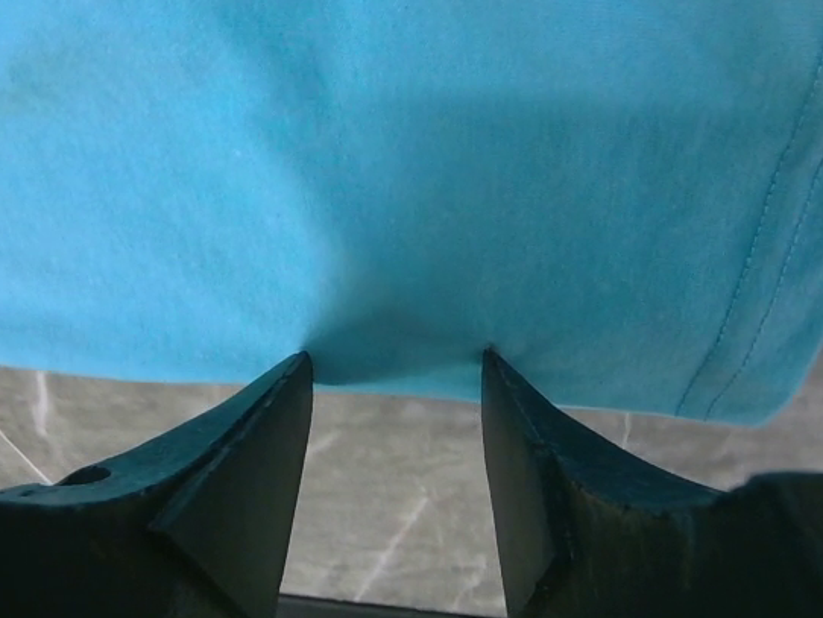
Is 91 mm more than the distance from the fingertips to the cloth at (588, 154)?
yes

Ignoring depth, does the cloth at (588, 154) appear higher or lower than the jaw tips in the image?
higher

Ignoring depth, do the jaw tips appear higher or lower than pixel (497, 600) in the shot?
higher

